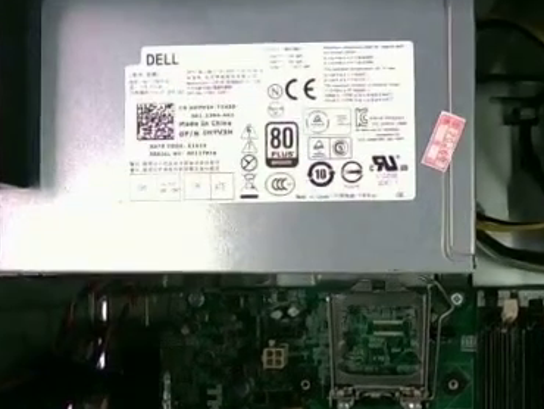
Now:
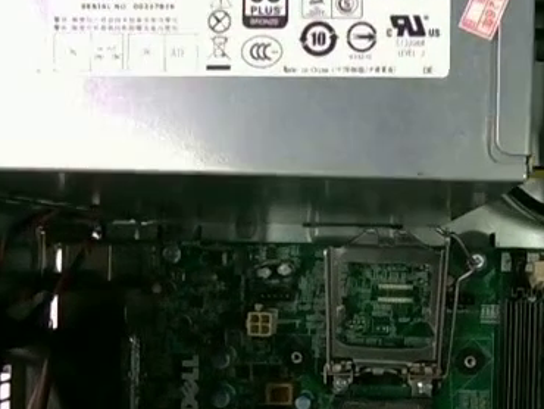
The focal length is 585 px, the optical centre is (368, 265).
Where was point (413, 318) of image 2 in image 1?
[404, 348]
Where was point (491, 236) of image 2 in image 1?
[469, 275]
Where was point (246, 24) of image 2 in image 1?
[268, 164]
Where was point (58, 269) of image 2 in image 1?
[104, 318]
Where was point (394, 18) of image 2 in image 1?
[375, 158]
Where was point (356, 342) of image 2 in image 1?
[356, 370]
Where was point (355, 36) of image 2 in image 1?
[347, 171]
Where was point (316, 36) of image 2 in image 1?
[319, 172]
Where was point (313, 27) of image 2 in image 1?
[317, 165]
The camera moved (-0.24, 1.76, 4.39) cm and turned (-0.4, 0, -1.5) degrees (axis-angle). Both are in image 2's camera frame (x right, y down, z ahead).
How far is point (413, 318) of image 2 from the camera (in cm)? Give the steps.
Match in image 1: (404, 348)
Lens distortion: small
Corrected for the turn = (404, 348) rotated by (0.4, 0, 1.5) degrees = (402, 345)
Parallax in y = 345 - 318 = 27 px
Pixels from centre = 345 - 265 = 80 px
Depth = (focal length * move down - pixels from centre * move ahead) / parallax = (585 * 1.76 - 80 * 4.39) / 27 = (1029.6 - 351.2) / 27 = 678.4 / 27 = 25.1 cm
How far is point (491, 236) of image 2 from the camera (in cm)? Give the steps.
Match in image 1: (469, 275)
Lens distortion: small
Corrected for the turn = (469, 275) rotated by (0.4, 0, 1.5) degrees = (469, 274)
Parallax in y = 274 - 236 = 38 px
Pixels from centre = 274 - 265 = 9 px
Depth = (focal length * move down - pixels from centre * move ahead) / parallax = (585 * 1.76 - 9 * 4.39) / 38 = (1029.6 - 39.51) / 38 = 990.09 / 38 = 26.1 cm
